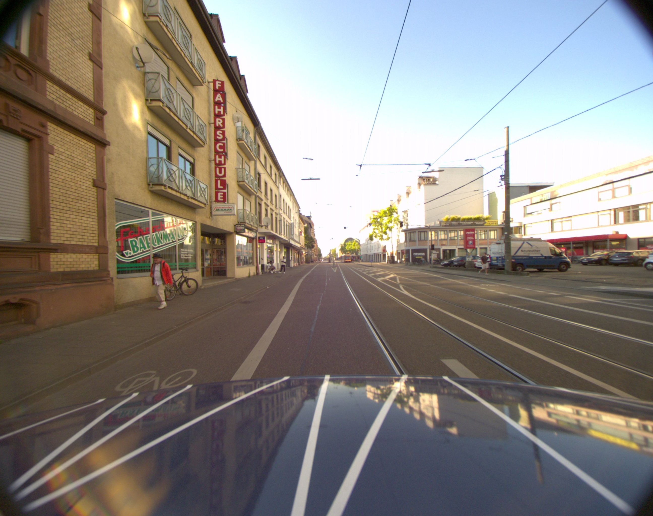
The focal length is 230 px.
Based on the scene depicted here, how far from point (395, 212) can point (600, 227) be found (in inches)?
1289

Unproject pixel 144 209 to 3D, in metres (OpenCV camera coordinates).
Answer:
(-6.17, -1.71, 7.72)

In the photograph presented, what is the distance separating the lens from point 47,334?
4.73 metres

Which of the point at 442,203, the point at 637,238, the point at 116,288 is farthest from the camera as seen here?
the point at 442,203

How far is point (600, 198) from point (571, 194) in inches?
122

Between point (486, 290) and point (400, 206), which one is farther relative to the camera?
point (400, 206)

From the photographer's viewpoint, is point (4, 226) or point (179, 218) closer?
point (4, 226)

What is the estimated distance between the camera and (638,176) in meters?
23.8

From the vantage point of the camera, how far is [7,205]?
14.5 ft

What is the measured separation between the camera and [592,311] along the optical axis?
7.72m

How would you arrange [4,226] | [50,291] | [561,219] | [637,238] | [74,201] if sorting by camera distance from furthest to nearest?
[561,219] > [637,238] > [74,201] > [50,291] > [4,226]

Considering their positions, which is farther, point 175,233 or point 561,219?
point 561,219

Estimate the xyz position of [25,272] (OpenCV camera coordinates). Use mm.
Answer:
(-5966, 246, 4532)

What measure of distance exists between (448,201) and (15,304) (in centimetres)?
5226

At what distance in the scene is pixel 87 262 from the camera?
225 inches

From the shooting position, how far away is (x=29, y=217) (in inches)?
183

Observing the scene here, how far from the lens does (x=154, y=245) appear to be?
8.22 m

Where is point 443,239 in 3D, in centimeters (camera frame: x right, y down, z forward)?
(2023, -366, 4000)

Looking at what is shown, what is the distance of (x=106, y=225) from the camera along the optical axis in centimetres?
638

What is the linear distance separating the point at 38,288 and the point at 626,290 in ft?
71.0

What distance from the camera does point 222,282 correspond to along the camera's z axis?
13.6 meters

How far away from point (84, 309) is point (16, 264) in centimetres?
152

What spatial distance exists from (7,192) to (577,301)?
57.2 feet
